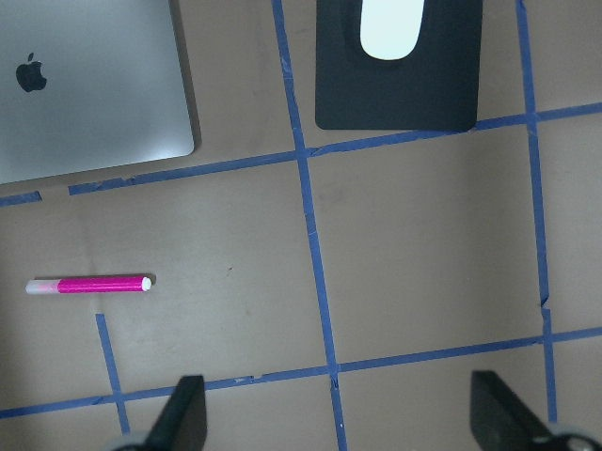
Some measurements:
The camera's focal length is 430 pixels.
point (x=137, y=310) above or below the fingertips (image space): Above.
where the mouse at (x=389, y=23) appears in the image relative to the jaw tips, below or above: Above.
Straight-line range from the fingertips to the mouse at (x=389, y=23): 0.374 m.
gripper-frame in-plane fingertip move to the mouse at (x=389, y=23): 0.072 m right / 0.231 m up.
